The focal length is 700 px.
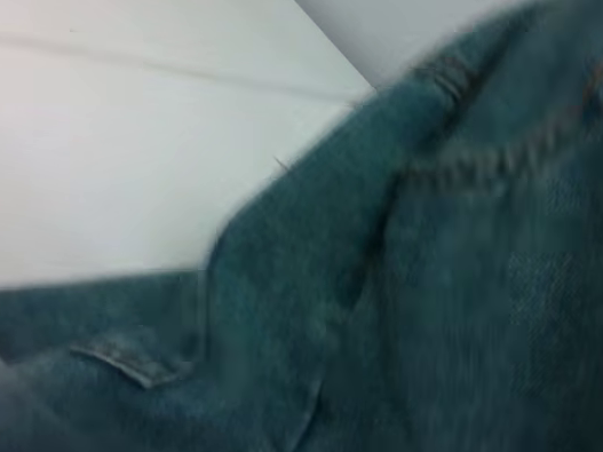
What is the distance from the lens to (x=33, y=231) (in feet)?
0.855

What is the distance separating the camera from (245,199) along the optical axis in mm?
378

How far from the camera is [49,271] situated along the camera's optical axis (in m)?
0.251

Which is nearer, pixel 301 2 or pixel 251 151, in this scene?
pixel 251 151

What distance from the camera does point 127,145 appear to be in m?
0.343

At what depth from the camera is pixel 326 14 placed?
0.758 metres

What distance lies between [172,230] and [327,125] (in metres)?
0.251

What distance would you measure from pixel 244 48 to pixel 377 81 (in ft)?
0.735

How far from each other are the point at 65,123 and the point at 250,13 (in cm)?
33.6

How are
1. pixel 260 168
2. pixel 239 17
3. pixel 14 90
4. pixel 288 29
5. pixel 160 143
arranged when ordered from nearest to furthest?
pixel 14 90 → pixel 160 143 → pixel 260 168 → pixel 239 17 → pixel 288 29

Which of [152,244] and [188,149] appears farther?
[188,149]

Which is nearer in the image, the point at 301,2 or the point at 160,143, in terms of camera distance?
the point at 160,143

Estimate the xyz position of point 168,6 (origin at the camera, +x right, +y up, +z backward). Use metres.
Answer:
(-0.097, 0.160, -0.511)

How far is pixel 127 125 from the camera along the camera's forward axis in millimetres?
357

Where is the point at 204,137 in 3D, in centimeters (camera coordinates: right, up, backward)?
(-5.6, 5.1, -40.0)

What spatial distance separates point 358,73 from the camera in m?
0.703

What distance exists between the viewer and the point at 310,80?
0.591m

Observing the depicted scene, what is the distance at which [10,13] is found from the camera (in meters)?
0.364

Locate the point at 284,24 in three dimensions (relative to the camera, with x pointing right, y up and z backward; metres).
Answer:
(-0.016, 0.190, -0.661)

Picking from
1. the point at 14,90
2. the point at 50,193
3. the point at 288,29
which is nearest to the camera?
the point at 50,193

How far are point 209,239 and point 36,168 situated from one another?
8.4 cm

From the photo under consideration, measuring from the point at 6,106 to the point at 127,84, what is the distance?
94 mm

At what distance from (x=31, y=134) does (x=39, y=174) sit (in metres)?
0.026
